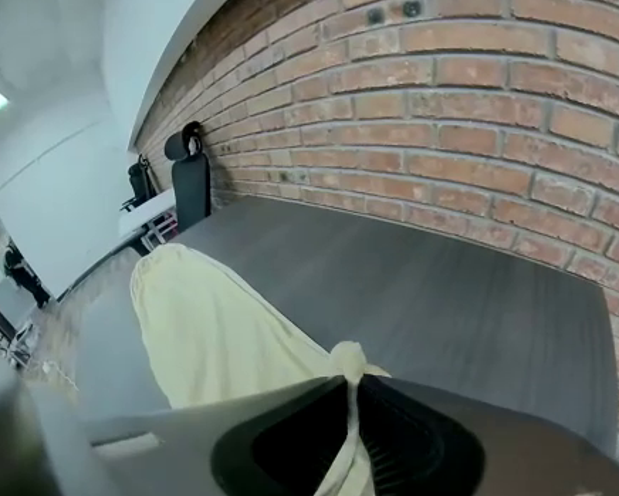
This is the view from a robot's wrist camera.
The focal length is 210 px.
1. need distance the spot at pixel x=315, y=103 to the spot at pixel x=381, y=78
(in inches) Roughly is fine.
The distance is about 7 inches.
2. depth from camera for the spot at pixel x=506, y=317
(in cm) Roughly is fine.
Its depth is about 22 centimeters.
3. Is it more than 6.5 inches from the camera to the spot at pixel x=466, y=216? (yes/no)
Yes
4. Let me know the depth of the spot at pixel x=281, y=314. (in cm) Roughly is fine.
Around 35 centimeters.
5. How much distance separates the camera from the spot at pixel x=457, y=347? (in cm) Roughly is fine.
Approximately 22 centimeters.
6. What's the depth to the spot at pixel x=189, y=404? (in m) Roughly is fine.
0.25 meters.
